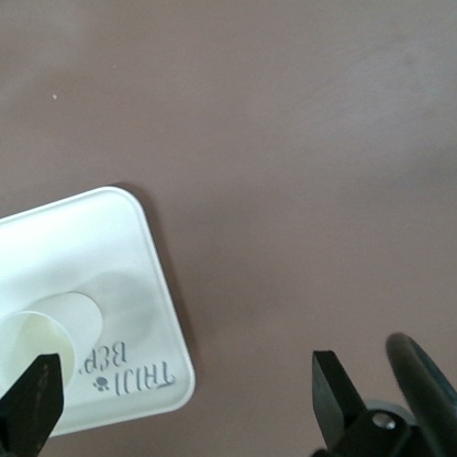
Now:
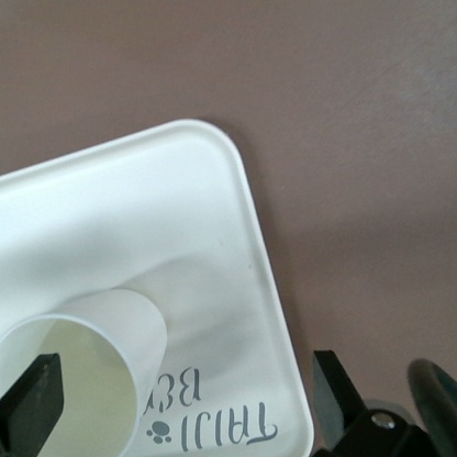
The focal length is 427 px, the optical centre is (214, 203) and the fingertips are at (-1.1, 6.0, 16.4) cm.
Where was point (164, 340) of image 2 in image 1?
[100, 325]
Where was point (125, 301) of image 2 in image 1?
[75, 301]
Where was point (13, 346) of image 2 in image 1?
[3, 333]
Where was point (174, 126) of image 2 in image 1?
[99, 191]
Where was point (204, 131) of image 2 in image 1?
[119, 193]
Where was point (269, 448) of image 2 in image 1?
[170, 391]
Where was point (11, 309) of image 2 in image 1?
[0, 307]
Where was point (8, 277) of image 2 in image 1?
out of view
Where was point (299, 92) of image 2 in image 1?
[178, 166]
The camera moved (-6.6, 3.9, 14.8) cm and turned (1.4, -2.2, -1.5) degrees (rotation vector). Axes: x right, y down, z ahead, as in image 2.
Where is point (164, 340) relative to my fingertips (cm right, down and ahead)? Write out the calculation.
Match in image 1: (100, 325)
Lens distortion: small
With the camera's turn undone = (100, 325) rotated by (-1.4, 2.2, 1.5) degrees = (113, 332)
Parallax in x = 113 - 164 = -51 px
Pixels from centre = 113 - 214 = -101 px
Depth = (focal length * move right - pixels from centre * move ahead) / parallax = (427 * (-6.6) - (-101) * 14.8) / (-51) = (-2818.2 - (-1494.8)) / (-51) = -1323.4 / (-51) = 25.9 cm
Right of the camera = (x - centre x) * depth / focal length = (164 - 214) * 25.9 / 427 = -3.0 cm
Down from the camera = (y - centre y) * depth / focal length = (340 - 203) * 25.9 / 427 = 8.3 cm
From the fingertips = (right, down, depth) - fingertips = (-3.0, 8.3, 25.9) - (-1.1, 6.0, 16.4) = (-1.9, 2.3, 9.5) cm
Between the fingers? no
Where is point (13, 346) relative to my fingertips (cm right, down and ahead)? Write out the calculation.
Match in image 1: (3, 333)
Lens distortion: small, but the shift is too small to rely on once the turn is undone
Depth ~ 20.2 cm
Right of the camera = (x - centre x) * depth / focal length = (13 - 214) * 20.2 / 427 = -9.5 cm
Down from the camera = (y - centre y) * depth / focal length = (346 - 203) * 20.2 / 427 = 6.8 cm
From the fingertips = (right, down, depth) - fingertips = (-9.5, 6.8, 20.2) - (-1.1, 6.0, 16.4) = (-8.4, 0.8, 3.8) cm
Between the fingers? no
